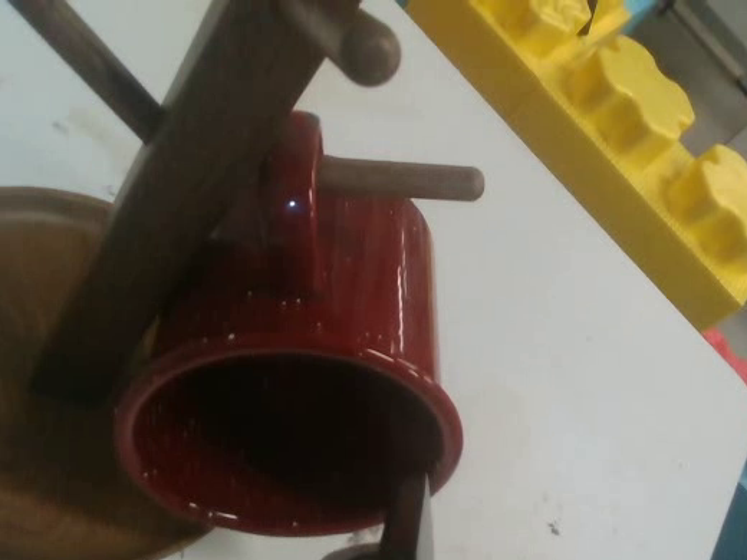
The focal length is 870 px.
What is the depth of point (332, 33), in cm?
13.2
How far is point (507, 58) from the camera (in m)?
0.840
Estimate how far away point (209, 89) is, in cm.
19.5
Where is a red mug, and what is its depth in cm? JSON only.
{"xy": [289, 398], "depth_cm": 32.6}
